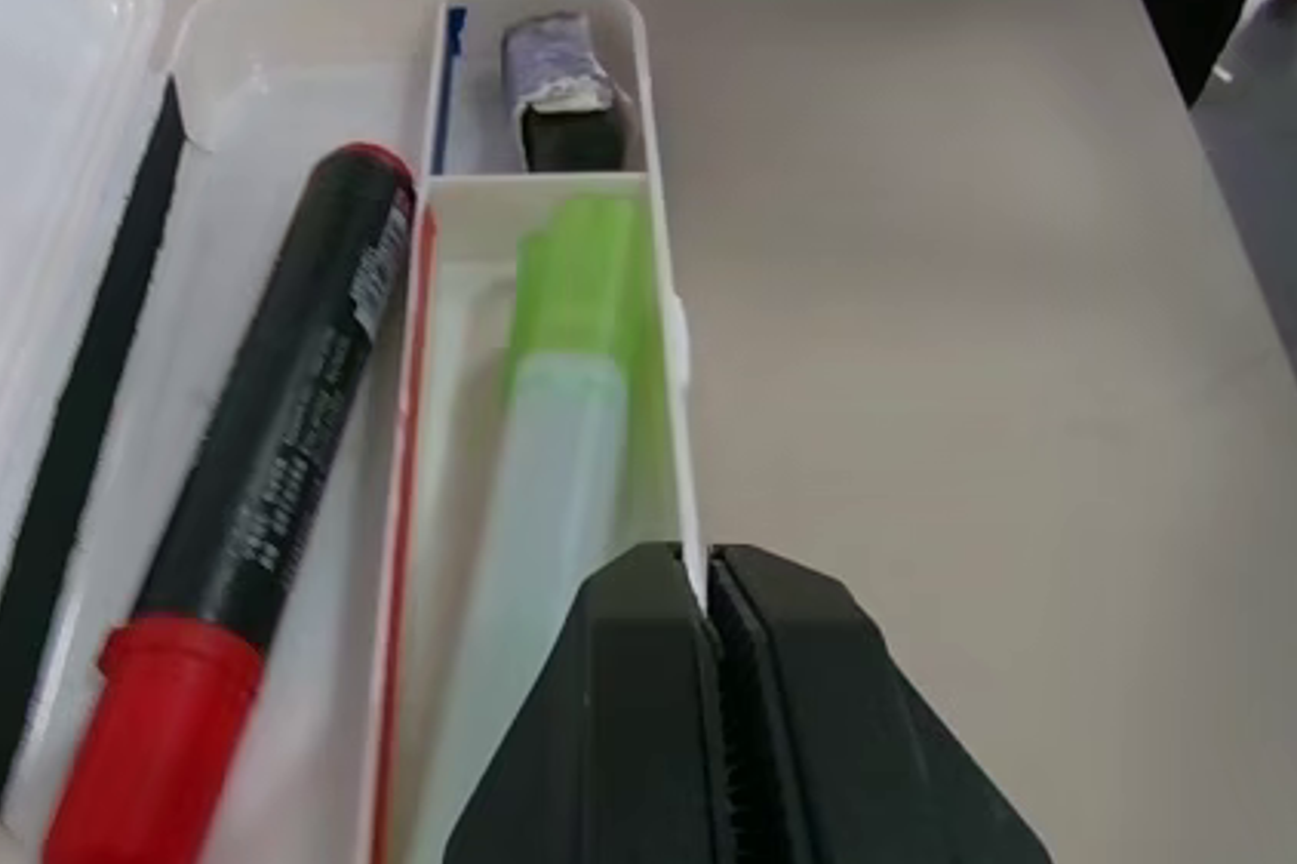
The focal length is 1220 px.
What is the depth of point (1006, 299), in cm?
21.0
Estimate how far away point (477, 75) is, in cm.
23.8
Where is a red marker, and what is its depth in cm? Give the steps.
Pixel: (189, 656)
Edge pixels: (173, 516), (297, 560)
Apparent size = √((297 − 173)² + (560 − 516)²) = 132 px
Actual size ≈ 1.6 cm
Distance from the camera = focal length × actual size / apparent size = 1220 × 1.6 / 132 = 14.8 cm
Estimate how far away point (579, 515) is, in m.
0.154
